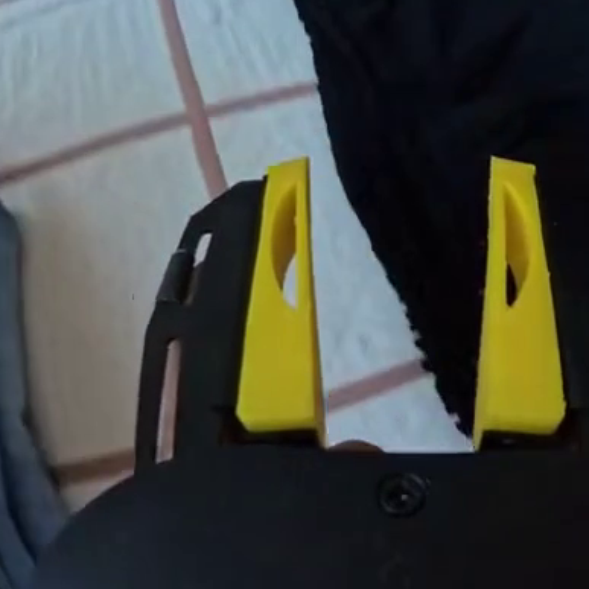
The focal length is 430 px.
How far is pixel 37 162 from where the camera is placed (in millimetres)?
328

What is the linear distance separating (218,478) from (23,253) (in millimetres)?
329

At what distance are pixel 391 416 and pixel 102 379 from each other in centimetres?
19.5

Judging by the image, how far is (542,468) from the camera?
0.173 feet

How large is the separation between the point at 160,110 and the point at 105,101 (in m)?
0.06

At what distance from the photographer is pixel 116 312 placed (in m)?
0.30

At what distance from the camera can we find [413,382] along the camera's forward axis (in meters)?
0.28

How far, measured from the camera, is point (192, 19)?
34.8cm

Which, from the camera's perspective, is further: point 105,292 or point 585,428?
point 105,292

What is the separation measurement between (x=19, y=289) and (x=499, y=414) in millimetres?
338

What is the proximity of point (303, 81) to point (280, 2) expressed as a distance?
0.10m

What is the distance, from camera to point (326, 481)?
59 mm

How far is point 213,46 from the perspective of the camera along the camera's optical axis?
0.34 m

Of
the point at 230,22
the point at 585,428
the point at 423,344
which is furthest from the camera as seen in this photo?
the point at 230,22

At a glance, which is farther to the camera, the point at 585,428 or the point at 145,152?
the point at 145,152

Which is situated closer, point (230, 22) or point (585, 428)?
point (585, 428)

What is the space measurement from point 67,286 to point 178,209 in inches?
4.08

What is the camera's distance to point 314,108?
323 millimetres

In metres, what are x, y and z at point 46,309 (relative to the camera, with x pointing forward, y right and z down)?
(0.303, -0.186, 0.021)

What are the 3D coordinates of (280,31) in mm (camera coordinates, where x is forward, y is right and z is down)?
(342, -21, -236)

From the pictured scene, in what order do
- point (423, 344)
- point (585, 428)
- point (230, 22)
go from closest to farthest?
point (585, 428), point (423, 344), point (230, 22)

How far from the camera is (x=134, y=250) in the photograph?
0.31 metres

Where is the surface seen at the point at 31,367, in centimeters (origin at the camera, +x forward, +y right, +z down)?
(29.5, -19.4, 6.4)
